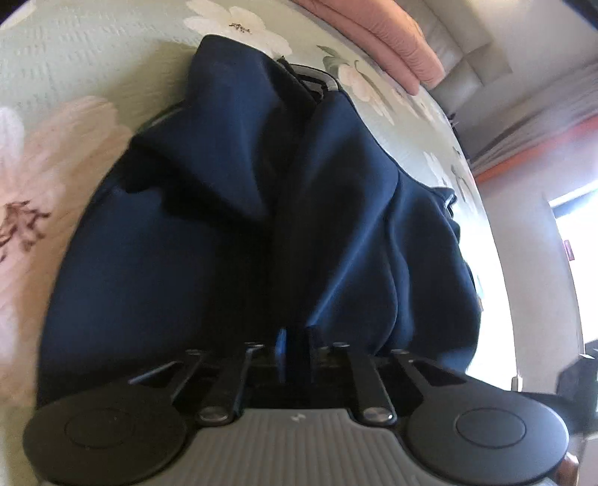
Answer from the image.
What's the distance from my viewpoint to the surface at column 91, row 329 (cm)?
10.8 cm

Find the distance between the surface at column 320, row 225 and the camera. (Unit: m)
0.186 m

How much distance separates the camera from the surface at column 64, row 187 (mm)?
120 mm

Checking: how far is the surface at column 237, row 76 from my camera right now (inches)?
6.9 in

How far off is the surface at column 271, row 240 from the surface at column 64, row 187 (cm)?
14.4 cm

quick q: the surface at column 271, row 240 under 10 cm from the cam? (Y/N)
N

